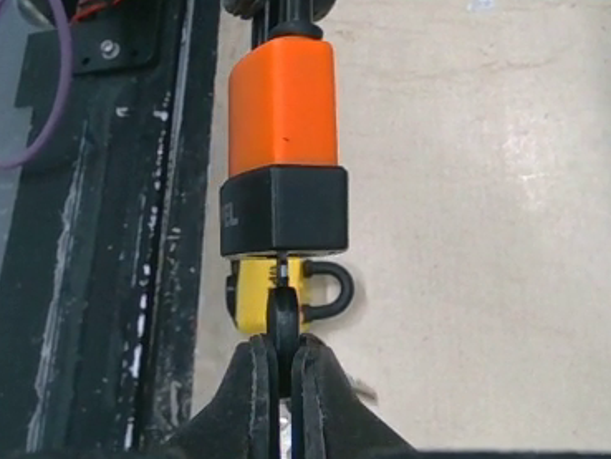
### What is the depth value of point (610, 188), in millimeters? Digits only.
385

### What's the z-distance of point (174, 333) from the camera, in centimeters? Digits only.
43.5

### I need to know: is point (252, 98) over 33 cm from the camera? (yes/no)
No.

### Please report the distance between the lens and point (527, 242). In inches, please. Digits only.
15.3

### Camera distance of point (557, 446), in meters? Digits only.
0.350

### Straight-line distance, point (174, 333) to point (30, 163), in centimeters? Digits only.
17.6

